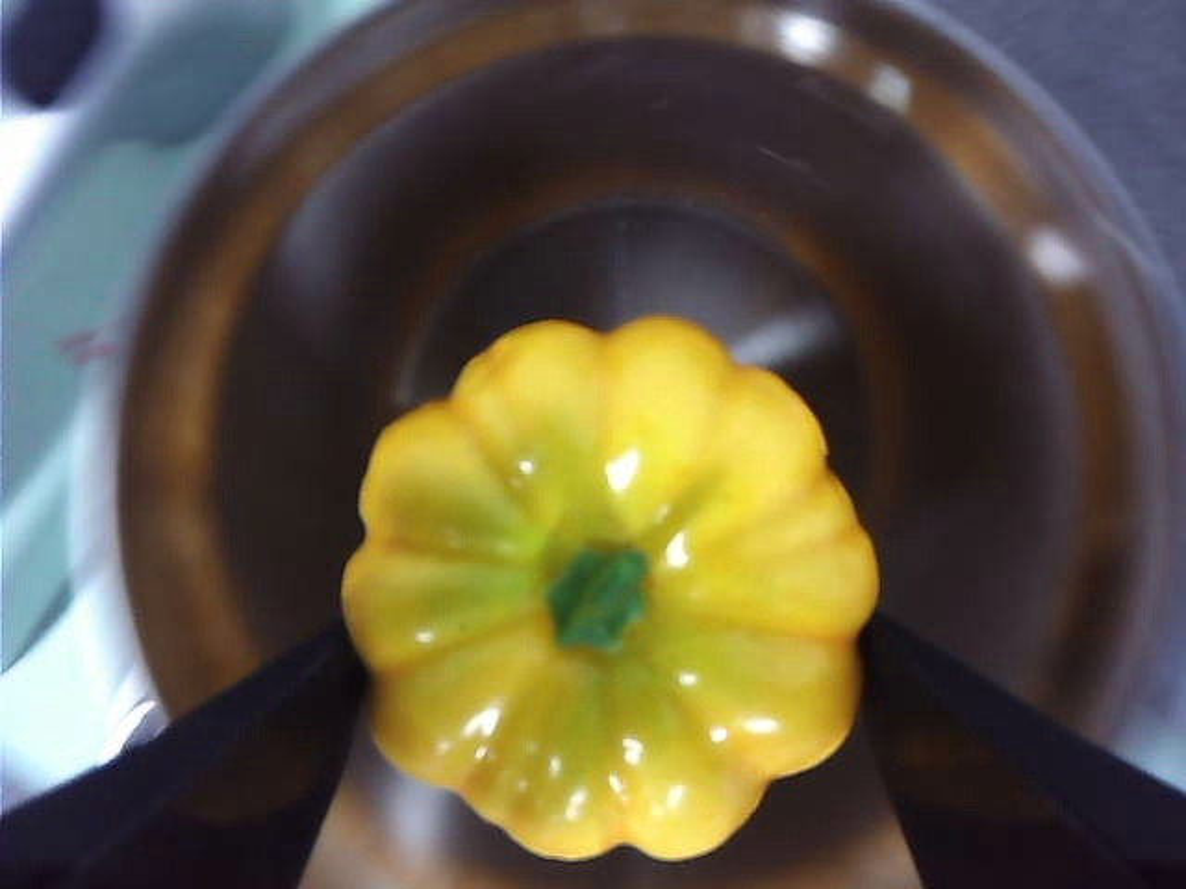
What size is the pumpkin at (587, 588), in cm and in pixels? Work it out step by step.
Real span ≈ 6.5 cm
Edges: (343, 588), (875, 588)
Apparent span = 875 - 343 = 532 px
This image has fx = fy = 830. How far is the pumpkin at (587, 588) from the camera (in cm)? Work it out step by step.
Depth = focal length × real span / apparent span = 830 × 6.5 / 532 = 10.1 cm
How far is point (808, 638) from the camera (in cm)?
10.0
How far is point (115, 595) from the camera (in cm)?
12.4
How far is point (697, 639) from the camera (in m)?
0.099
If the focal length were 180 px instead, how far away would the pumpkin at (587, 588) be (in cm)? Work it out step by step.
Depth = focal length × real span / apparent span = 180 × 6.5 / 532 = 2.2 cm
